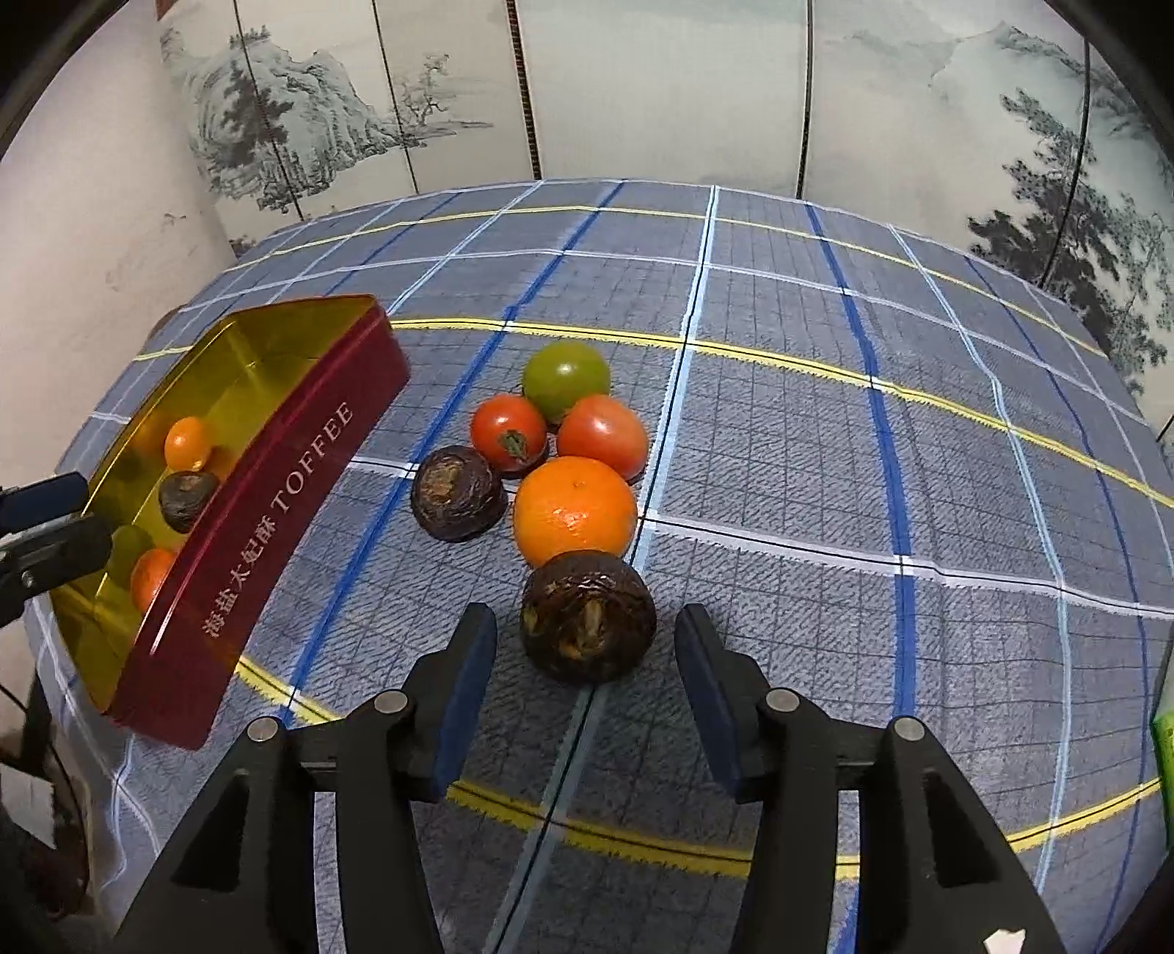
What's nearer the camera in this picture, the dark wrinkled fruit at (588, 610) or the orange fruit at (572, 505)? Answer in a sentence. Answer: Checking the dark wrinkled fruit at (588, 610) against the orange fruit at (572, 505), the one with less depth is the dark wrinkled fruit.
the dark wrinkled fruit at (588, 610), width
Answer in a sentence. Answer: For the dark wrinkled fruit at (588, 610), the width is 3.6 cm.
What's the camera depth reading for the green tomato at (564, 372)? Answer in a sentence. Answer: Looking through the camera, the green tomato at (564, 372) is about 17.2 cm away.
